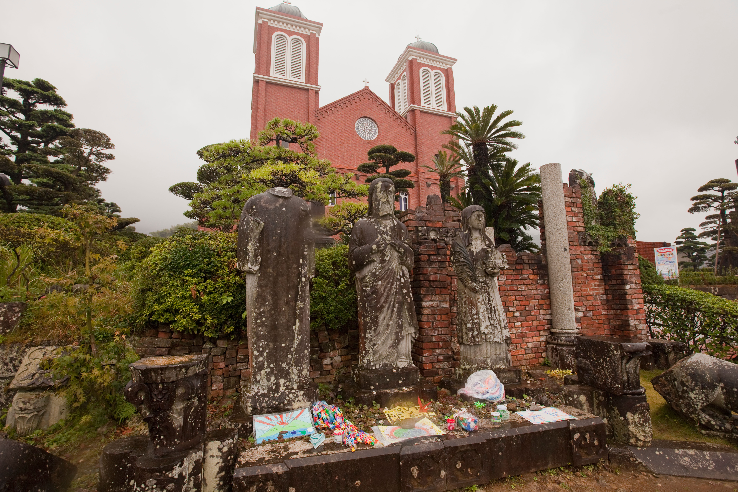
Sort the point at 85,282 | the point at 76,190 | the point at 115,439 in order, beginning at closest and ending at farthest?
the point at 115,439 < the point at 85,282 < the point at 76,190

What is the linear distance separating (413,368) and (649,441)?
252 cm

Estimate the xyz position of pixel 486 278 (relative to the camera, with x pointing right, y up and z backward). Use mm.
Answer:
(1597, -440, -4504)

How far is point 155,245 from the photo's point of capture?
4.60 metres

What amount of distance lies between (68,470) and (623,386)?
5325mm

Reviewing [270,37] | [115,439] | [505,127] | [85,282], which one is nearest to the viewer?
[115,439]

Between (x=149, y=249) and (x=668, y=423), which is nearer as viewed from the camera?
(x=668, y=423)

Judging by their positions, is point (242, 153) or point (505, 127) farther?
point (505, 127)

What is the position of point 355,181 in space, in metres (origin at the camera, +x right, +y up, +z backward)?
(-0.72, 3.34, -17.05)

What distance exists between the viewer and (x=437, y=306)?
15.9 feet

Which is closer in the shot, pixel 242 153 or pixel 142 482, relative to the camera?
pixel 142 482

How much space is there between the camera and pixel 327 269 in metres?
4.99

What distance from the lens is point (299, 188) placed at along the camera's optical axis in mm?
9328

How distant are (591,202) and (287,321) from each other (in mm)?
6435

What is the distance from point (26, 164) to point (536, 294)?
19.9 m

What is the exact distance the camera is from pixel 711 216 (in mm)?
25656

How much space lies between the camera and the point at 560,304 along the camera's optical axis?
605cm

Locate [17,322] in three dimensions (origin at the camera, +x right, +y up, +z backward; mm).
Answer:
(-4431, -961, -4184)

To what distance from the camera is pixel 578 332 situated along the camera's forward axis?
6070 mm

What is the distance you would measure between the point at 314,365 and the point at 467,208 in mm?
3153

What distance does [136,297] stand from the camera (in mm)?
4301

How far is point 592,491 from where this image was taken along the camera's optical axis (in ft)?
9.40

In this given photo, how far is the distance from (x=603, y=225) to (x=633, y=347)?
4018mm
